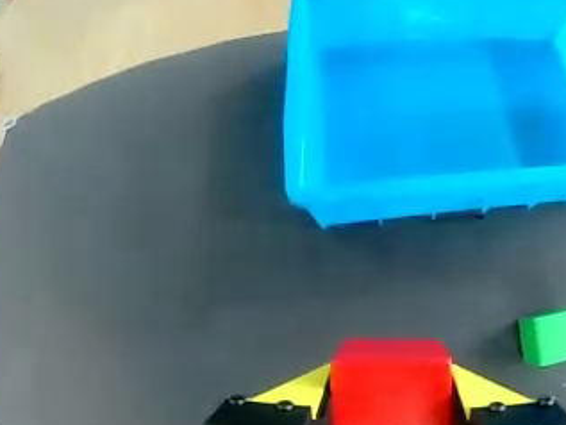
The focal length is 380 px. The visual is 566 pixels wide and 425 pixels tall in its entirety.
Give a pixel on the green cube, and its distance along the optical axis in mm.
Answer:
(550, 336), 161 mm

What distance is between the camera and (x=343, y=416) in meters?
0.088

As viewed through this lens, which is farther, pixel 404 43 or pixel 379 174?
pixel 404 43

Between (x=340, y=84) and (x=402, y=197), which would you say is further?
(x=340, y=84)

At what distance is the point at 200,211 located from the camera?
0.279 metres

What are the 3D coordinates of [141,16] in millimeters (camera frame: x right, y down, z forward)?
(-729, -898, 1529)

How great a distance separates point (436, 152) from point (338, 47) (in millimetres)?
119

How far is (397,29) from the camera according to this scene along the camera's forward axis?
0.851 feet

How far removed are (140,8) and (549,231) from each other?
6.311 feet

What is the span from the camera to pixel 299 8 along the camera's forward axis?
8.75 inches

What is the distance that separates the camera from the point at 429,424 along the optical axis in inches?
3.15

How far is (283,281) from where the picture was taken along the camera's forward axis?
0.246 metres

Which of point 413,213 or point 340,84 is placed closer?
point 413,213

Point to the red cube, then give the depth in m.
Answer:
(391, 400), 0.084 m

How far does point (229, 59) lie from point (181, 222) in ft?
0.495

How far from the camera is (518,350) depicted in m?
0.189

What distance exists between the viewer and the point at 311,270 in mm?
242

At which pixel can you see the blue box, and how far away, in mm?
[340,174], 250 mm

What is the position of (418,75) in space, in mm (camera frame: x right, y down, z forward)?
(97, -105, 258)

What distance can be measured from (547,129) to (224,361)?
28.5 centimetres
